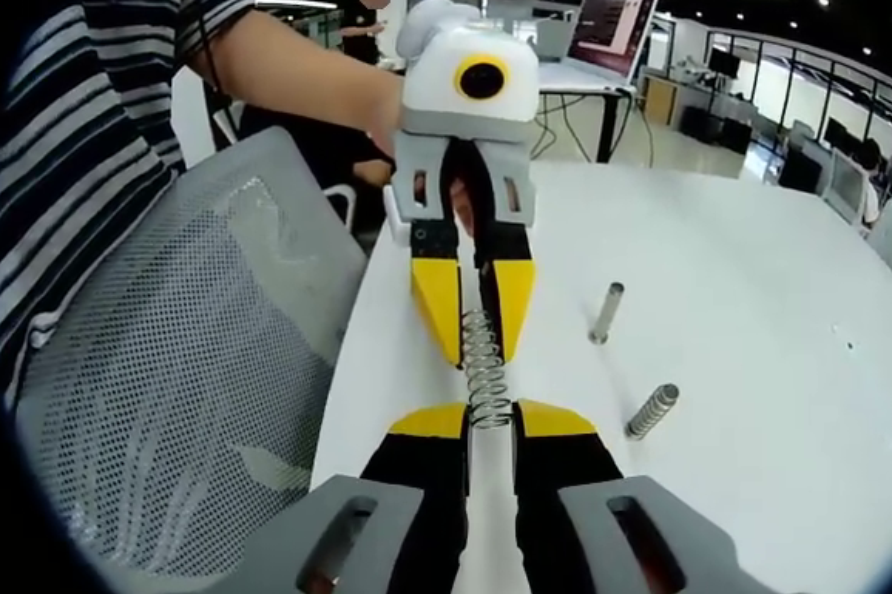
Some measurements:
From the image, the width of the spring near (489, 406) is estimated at 16 millimetres.
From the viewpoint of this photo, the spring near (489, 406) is 120 millimetres away.
